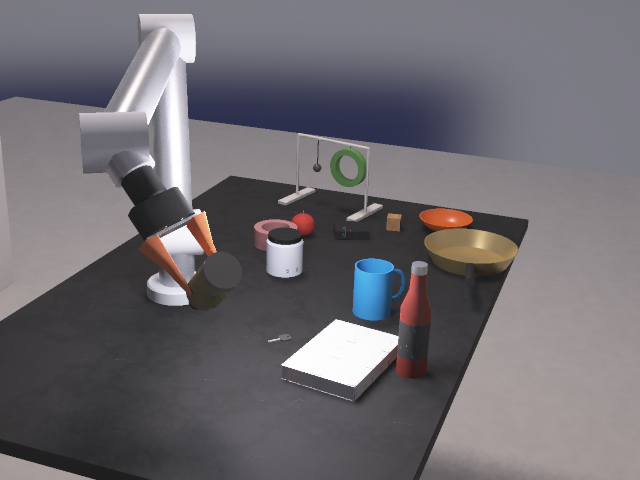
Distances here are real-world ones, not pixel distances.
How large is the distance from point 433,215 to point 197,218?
1.15m

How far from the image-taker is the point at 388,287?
6.457 ft

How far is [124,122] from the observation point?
60.66 inches

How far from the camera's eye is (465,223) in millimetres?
2532

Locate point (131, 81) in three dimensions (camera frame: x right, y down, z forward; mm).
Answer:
(-354, -298, 1684)

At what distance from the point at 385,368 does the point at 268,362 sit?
0.23m

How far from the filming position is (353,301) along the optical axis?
2.01 m

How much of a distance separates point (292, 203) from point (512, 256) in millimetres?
717

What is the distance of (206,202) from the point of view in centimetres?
267.1

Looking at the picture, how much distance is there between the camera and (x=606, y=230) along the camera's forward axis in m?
5.23

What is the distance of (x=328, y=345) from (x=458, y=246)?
722mm

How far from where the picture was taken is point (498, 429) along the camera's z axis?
10.689 feet

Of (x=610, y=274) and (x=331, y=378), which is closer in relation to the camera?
(x=331, y=378)

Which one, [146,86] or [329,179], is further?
[329,179]

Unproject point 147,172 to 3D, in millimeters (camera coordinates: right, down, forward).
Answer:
(-298, -116, 1546)

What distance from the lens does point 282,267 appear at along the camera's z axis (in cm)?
215.9

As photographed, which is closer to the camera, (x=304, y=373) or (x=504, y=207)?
(x=304, y=373)
